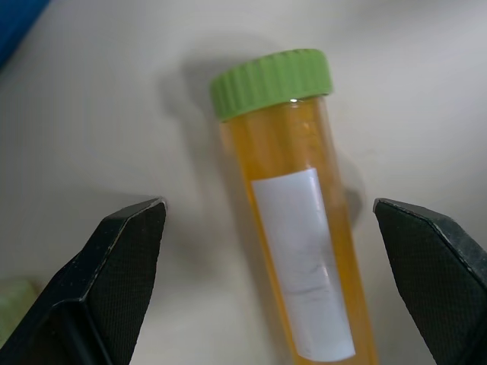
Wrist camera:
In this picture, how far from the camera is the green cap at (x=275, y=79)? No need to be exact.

Approx. 8cm

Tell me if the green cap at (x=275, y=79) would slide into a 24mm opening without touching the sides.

Yes

